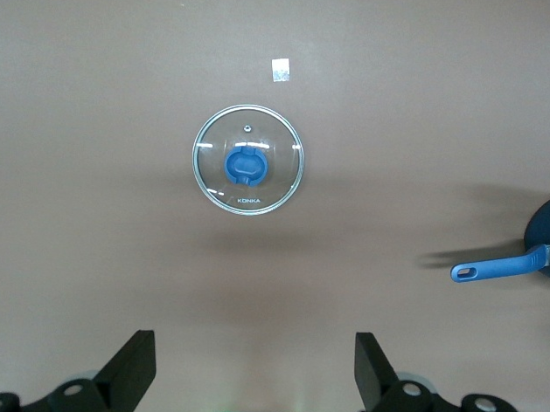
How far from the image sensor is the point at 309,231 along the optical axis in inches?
22.04

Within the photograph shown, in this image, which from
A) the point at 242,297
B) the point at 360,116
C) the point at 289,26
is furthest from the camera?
the point at 242,297

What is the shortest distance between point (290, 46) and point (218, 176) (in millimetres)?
218

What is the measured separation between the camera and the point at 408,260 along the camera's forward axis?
57.8 cm

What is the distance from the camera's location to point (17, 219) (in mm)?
542

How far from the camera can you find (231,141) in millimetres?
517

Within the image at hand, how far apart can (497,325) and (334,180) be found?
16.54 inches

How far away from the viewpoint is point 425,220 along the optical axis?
55.9cm

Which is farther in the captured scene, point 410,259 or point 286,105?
point 410,259

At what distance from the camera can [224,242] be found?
561 mm

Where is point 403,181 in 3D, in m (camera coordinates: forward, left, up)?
(0.541, -0.206, 0.040)

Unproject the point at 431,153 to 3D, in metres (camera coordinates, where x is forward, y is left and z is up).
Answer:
(0.530, -0.247, 0.083)

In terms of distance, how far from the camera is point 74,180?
0.53m

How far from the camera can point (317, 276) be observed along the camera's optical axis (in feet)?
1.91

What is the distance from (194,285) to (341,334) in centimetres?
28.0

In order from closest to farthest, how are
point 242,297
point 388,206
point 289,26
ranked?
point 289,26 < point 388,206 < point 242,297

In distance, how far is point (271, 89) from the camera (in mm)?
500

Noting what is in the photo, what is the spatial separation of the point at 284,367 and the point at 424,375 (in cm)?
27.2

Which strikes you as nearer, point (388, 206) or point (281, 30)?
point (281, 30)

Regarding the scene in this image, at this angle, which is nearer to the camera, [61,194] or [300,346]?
[61,194]

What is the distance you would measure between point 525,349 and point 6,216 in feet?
3.10

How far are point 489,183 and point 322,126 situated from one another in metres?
0.29

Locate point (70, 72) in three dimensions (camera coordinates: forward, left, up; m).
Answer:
(0.487, 0.293, 0.191)
